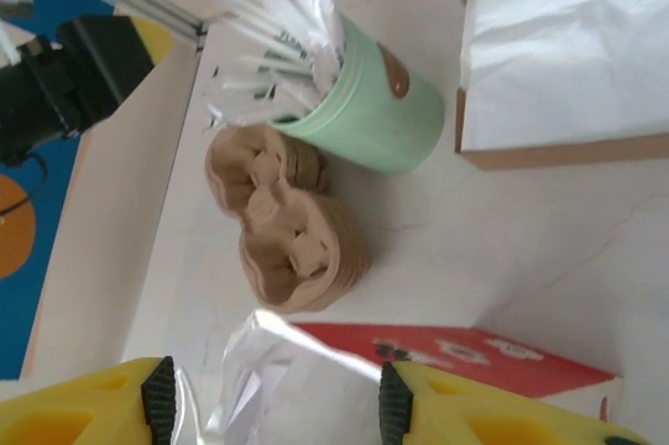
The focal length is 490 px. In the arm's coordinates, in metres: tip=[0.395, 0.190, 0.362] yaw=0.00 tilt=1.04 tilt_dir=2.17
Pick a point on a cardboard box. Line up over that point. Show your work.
Cardboard box: at (646, 146)
Spot straight below the gripper: (620, 376)
Offset right in the picture ~ 0.044 m
Offset up in the picture ~ 0.146 m
Picture right, in the arm's axes = (cos(yaw), sin(yaw)) = (cos(0.00), sin(0.00)) = (1.000, 0.000)
Picture up, in the arm's axes = (-sin(yaw), cos(yaw)) = (0.000, 1.000)
Move = offset right * picture right + offset up * picture up = 0.044 * (1.000, 0.000) + 0.146 * (0.000, 1.000) = (0.044, 0.146) m
New position = tip + move = (0.395, 0.190) + (0.044, 0.146) = (0.439, 0.336) m
Distance to move = sqrt(0.044**2 + 0.146**2) = 0.152 m
Lined up before moving (within 0.02 m)? 0.152 >= 0.02, so no
